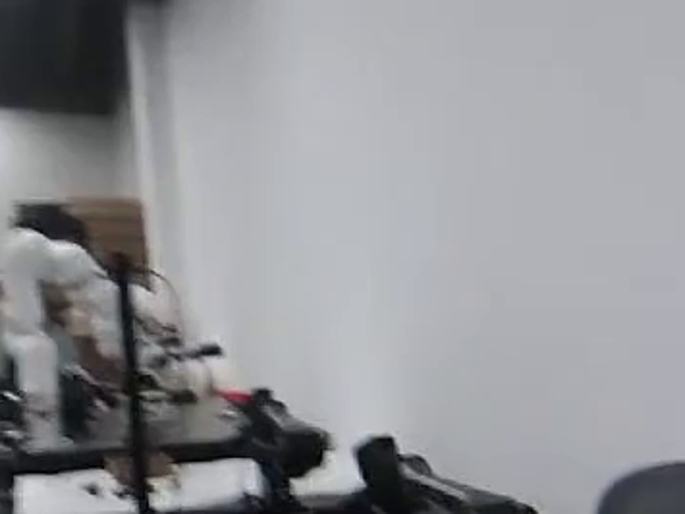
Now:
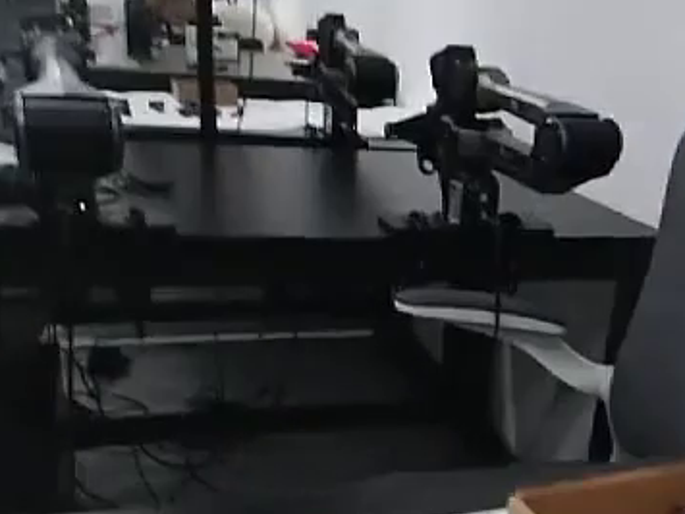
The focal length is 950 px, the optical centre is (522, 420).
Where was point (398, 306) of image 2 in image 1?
out of view
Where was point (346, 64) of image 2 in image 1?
[276, 441]
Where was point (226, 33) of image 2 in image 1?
[158, 397]
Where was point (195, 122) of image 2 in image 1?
[132, 507]
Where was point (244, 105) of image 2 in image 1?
[180, 473]
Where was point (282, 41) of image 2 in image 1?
[215, 390]
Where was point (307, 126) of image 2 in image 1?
[244, 495]
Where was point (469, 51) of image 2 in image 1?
[389, 440]
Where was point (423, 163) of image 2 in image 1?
out of view
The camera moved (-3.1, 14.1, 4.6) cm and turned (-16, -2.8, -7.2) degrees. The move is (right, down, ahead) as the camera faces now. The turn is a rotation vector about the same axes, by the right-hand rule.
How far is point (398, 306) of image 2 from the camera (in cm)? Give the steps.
In image 1: out of view, so can't triangulate
Depth ≈ 129.5 cm
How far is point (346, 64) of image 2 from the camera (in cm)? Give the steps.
In image 1: (276, 441)
Lens distortion: small
Corrected for the turn = (276, 441) rotated by (16, 2.8, 7.2) degrees = (333, 143)
Shift in y = 143 − 64 = 79 px
Pixels from centre = 143 − 420 = -277 px
Depth = (focal length × move down − pixels from centre × move ahead) ÷ shift = (950 × 14.1 − (-277) × 4.6) ÷ 79 = (13395 − (-1274.2)) ÷ 79 = 14669.2 ÷ 79 = 185.7 cm
